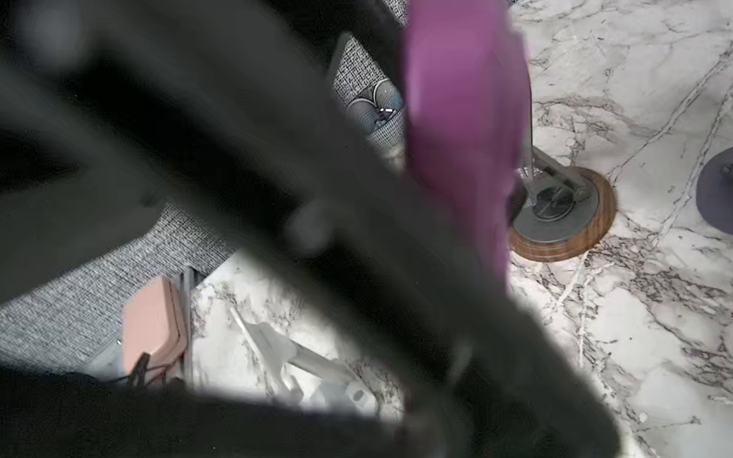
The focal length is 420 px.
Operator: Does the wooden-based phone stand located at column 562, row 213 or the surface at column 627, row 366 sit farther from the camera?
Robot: The wooden-based phone stand located at column 562, row 213
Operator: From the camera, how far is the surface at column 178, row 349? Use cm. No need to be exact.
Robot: 55 cm
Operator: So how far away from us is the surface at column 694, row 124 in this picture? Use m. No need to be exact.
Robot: 0.31 m
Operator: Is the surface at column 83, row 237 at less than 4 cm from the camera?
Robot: Nope
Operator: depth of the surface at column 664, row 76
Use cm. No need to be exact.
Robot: 36 cm
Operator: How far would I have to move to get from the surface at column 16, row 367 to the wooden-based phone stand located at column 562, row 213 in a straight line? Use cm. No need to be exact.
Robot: 34 cm
